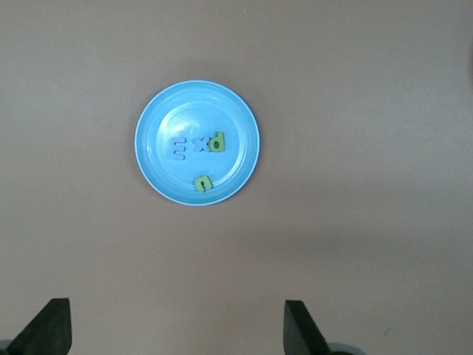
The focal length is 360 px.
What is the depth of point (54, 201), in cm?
61.8
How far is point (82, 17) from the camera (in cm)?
57.8
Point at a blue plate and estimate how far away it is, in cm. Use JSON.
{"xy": [198, 133], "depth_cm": 59.1}
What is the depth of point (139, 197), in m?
0.615
